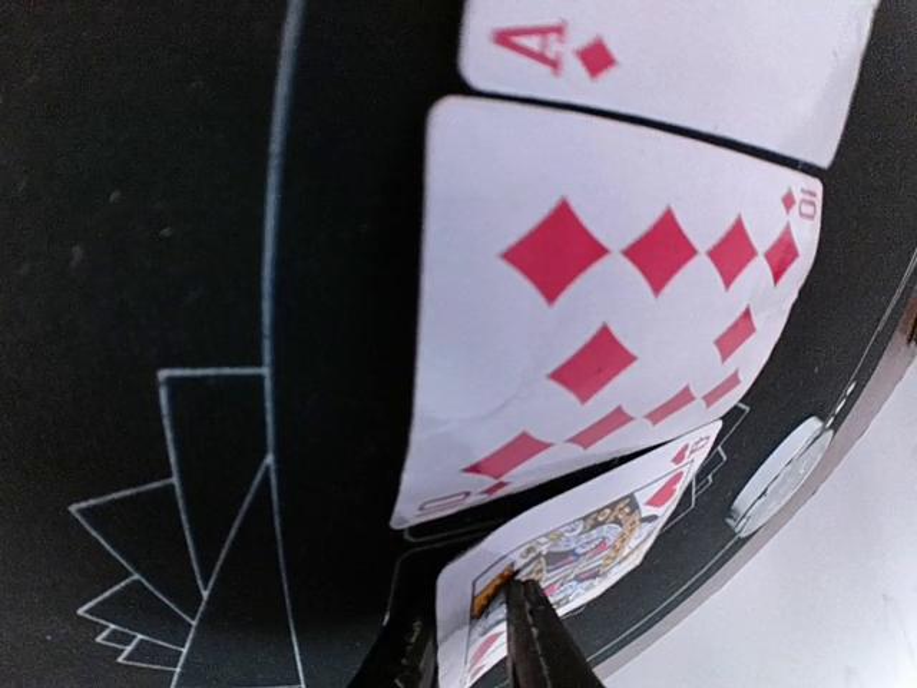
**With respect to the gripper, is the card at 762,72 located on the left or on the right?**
Right

